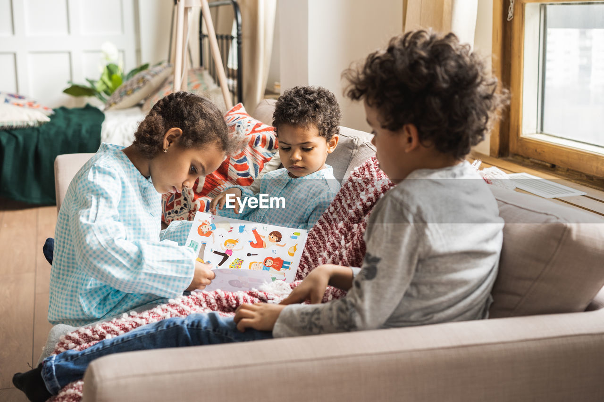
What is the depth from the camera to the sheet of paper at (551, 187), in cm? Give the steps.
Edges: (512, 173), (581, 195)
Actual span parallel to the image plane ≈ 23.3 cm
Apparent span = √((581 - 512)² + (195 - 173)²) = 72 px
Focal length ≈ 580 px
Depth = focal length × actual span / apparent span = 580 × 23.3 / 72 = 187.7 cm
